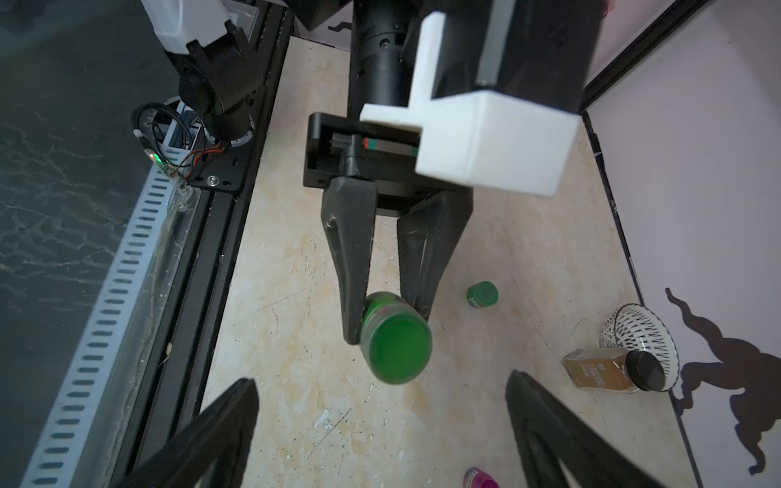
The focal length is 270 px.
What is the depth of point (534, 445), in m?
0.09
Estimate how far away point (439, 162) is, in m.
0.07
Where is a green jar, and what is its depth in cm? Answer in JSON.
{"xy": [397, 343], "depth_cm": 12.7}
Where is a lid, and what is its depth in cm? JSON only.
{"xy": [644, 367], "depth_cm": 34.0}
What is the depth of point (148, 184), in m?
0.37
